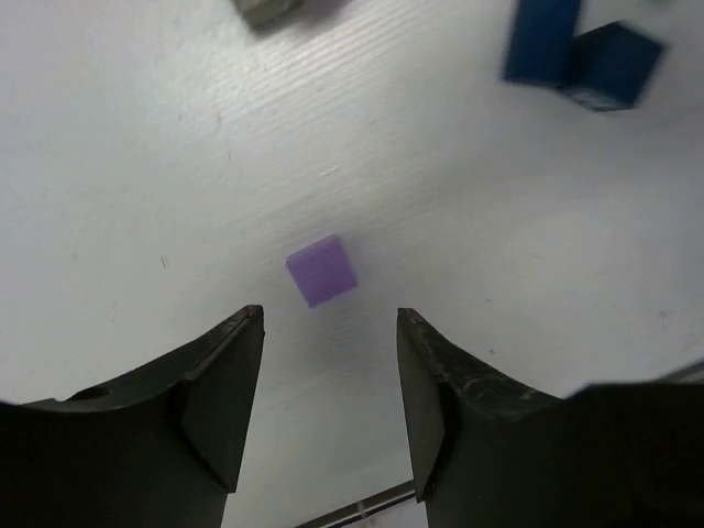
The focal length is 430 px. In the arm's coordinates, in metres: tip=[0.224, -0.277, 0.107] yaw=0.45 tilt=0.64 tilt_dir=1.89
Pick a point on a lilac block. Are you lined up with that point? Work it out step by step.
Lilac block: at (321, 272)
Going straight down, the gripper lands at: (320, 259)
Offset right in the picture: about 0.000 m
Offset up in the picture: about -0.007 m
Picture right, in the arm's axes = (cos(yaw), sin(yaw)) = (cos(0.45), sin(0.45)) = (0.900, 0.435)
Picture up, in the arm's axes = (-sin(yaw), cos(yaw)) = (-0.435, 0.900)
Move = offset right * picture right + offset up * picture up = 0.000 * (0.900, 0.435) + (-0.007) * (-0.435, 0.900) = (0.003, -0.006) m
Goal = tip + move = (0.224, -0.277) + (0.003, -0.006) = (0.227, -0.283) m
Distance to move = sqrt(0.003^2 + (-0.006)^2) = 0.007 m
Lined up (within 0.02 m)? 0.007 < 0.02, so yes
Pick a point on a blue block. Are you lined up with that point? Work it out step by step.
Blue block: at (543, 22)
Going straight down, the gripper lands at: (320, 259)
Offset right in the picture: about 0.107 m
Offset up in the picture: about 0.115 m
Picture right, in the arm's axes = (cos(yaw), sin(yaw)) = (cos(0.45), sin(0.45)) = (0.900, 0.435)
Picture up, in the arm's axes = (-sin(yaw), cos(yaw)) = (-0.435, 0.900)
Move = offset right * picture right + offset up * picture up = 0.107 * (0.900, 0.435) + 0.115 * (-0.435, 0.900) = (0.046, 0.150) m
Goal = tip + move = (0.224, -0.277) + (0.046, 0.150) = (0.270, -0.127) m
Distance to move = sqrt(0.046^2 + 0.150^2) = 0.157 m
Lined up (within 0.02 m)? 0.157 >= 0.02, so no
